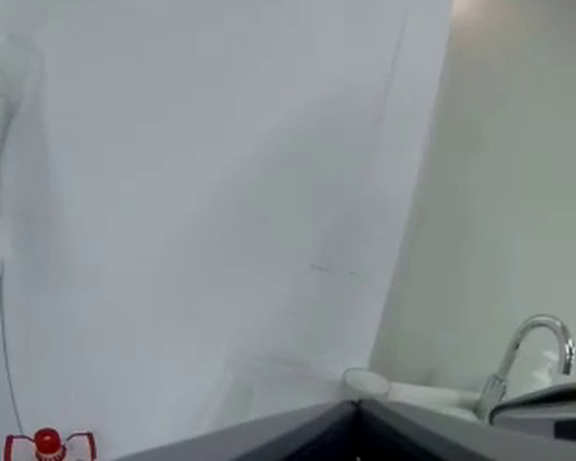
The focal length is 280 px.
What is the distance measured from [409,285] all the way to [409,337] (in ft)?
0.435

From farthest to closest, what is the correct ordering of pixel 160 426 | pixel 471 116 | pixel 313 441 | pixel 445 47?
pixel 471 116 → pixel 160 426 → pixel 445 47 → pixel 313 441

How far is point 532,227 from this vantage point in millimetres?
570

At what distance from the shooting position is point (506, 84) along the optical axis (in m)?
0.599

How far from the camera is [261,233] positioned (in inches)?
20.26

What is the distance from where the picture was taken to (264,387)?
0.460 m

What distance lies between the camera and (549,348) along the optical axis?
53.8 centimetres

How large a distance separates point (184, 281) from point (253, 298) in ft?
0.463

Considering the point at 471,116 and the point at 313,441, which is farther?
the point at 471,116

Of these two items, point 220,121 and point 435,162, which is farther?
point 435,162

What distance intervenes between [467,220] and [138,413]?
3.009 ft

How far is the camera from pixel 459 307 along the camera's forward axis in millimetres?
589

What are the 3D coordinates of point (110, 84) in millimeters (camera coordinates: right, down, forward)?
(-414, -338, 591)

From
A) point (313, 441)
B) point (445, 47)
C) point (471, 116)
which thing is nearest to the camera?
point (313, 441)

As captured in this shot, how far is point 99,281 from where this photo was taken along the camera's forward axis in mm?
573

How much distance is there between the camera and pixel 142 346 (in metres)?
0.551

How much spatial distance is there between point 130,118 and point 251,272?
0.423 m

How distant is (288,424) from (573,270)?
0.935 m

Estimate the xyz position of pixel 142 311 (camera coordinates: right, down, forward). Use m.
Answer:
(-0.307, 0.158, 0.552)

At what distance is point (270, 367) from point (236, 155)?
39.3cm

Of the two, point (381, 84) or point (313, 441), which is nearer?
point (313, 441)

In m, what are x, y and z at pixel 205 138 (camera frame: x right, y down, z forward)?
(-0.161, -0.177, 0.542)

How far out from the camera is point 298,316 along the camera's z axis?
497 mm
